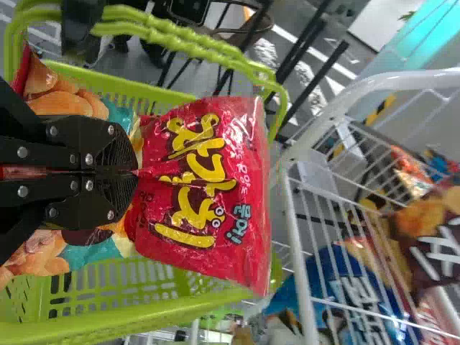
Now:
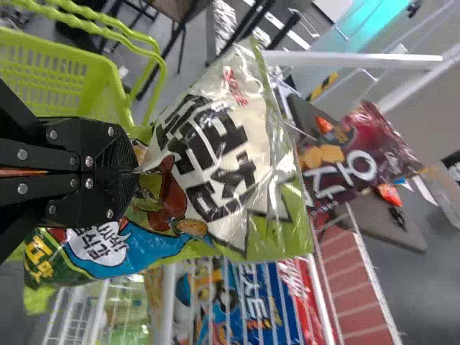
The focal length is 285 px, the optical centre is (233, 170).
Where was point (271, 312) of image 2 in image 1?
out of view
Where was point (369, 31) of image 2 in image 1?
[428, 50]
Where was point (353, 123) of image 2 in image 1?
out of view
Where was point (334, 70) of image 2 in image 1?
[392, 93]
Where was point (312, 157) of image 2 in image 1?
[457, 200]
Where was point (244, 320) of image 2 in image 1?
out of view
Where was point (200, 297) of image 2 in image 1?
out of view
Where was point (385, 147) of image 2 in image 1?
out of view
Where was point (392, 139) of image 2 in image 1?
out of view
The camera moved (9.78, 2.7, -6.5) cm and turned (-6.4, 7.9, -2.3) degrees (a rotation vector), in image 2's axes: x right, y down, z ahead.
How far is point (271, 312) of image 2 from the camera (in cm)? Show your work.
Same point in image 1: out of view, so can't triangulate
Depth ≈ 41.2 cm
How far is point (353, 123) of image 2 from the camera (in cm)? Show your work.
Same point in image 1: out of view, so can't triangulate
Depth ≈ 44.4 cm
